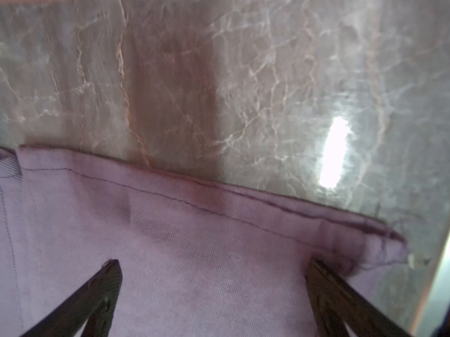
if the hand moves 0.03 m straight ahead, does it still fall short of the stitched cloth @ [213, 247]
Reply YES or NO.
NO

